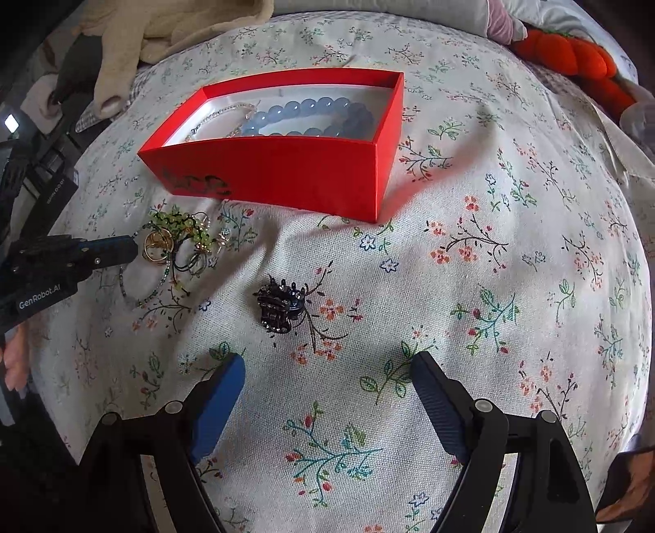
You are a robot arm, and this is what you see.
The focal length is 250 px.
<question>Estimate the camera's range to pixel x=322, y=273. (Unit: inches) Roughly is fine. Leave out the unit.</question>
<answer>5</answer>
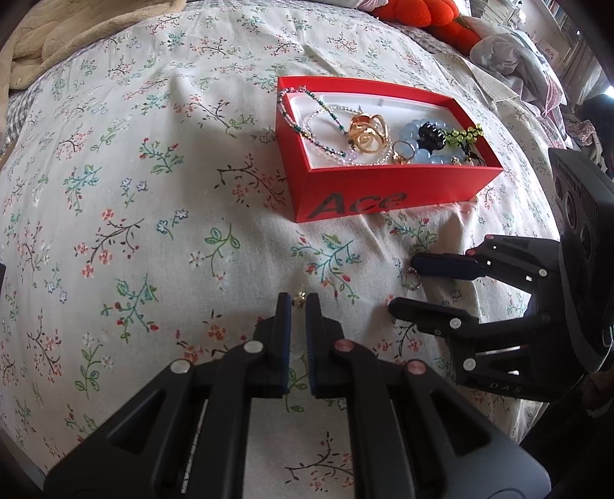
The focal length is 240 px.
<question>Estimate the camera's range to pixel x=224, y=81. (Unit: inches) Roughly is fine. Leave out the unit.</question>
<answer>8</answer>
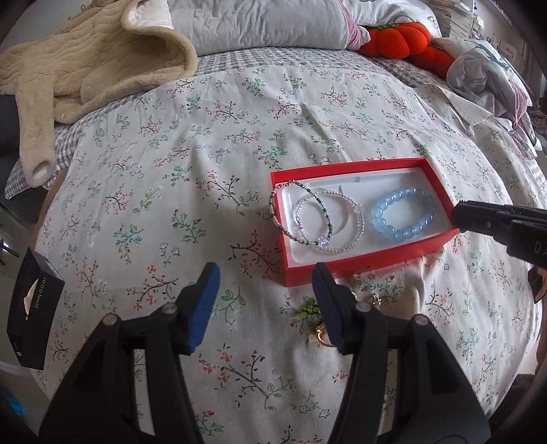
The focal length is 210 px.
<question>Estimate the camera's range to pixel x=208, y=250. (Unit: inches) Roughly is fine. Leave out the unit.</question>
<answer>8</answer>
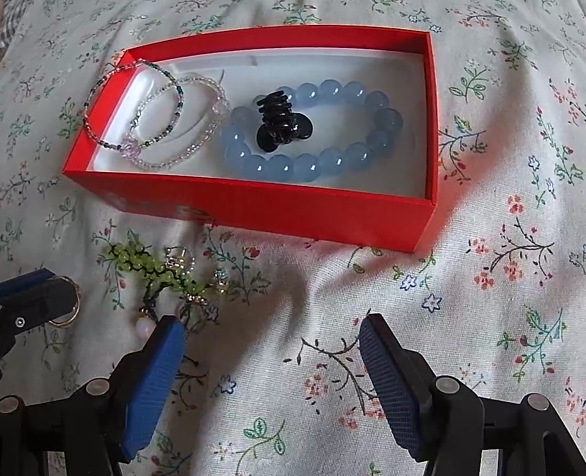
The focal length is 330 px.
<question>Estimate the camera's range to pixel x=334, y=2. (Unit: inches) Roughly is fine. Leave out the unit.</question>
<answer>8</answer>
